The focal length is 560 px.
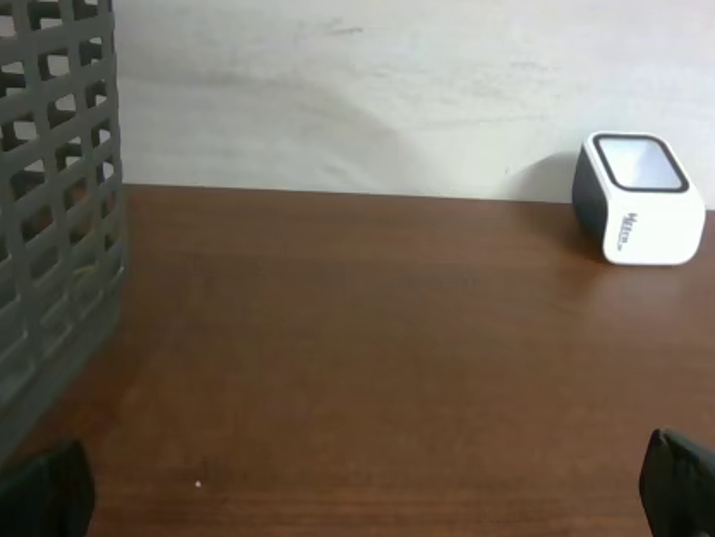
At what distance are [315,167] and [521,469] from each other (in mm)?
418

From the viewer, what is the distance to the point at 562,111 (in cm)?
58.0

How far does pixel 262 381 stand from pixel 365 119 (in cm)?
33.9

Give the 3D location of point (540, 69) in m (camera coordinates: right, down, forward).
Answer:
(0.186, -0.201, 0.560)

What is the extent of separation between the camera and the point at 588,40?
0.54 metres

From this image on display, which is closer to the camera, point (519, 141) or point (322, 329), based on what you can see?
point (322, 329)

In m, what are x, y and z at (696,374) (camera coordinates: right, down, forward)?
(0.227, 0.071, 0.365)

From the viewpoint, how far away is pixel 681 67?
55.0 cm

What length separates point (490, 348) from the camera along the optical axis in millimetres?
387

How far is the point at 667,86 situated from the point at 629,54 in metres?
0.06

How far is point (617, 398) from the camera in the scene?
0.35 m

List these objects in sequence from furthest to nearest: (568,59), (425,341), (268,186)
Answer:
(268,186) → (568,59) → (425,341)

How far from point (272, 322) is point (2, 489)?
1.096 ft

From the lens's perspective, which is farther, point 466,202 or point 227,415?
point 466,202

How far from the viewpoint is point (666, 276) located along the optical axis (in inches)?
18.64

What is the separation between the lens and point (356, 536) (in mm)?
264

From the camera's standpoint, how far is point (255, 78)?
58.0cm

